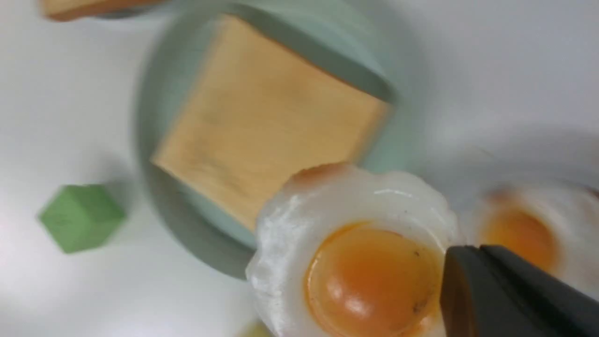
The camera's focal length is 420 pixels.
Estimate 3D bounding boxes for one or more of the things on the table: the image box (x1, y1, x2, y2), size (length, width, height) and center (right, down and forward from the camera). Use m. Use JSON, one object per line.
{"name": "green block", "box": [39, 185, 125, 253], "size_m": [0.040, 0.034, 0.035], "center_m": [-0.156, 0.036, 0.313]}

